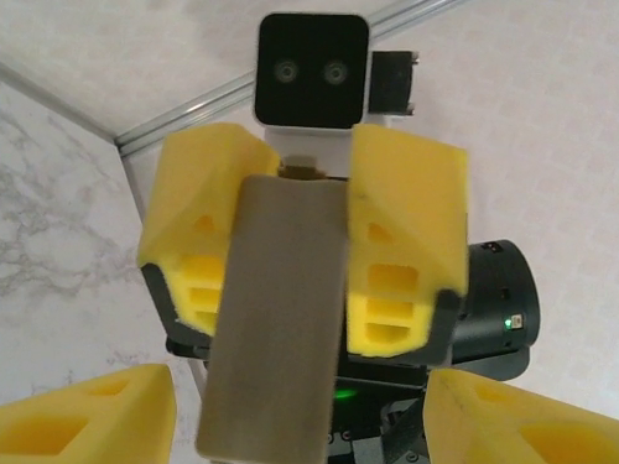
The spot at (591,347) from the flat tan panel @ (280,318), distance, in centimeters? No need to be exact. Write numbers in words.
Seventy centimetres
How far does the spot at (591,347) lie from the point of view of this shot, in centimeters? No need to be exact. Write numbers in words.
Sixty-five centimetres
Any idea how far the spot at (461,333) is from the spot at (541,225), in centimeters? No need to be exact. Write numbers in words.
Fifty-four centimetres
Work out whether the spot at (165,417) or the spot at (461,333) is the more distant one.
The spot at (461,333)
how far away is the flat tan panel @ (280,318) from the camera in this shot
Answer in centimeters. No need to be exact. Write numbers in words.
Nine centimetres
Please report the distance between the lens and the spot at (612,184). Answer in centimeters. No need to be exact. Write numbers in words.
Sixty-eight centimetres
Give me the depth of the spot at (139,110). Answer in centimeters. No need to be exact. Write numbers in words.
Seventy-eight centimetres
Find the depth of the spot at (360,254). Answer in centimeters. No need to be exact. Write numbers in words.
Ten centimetres
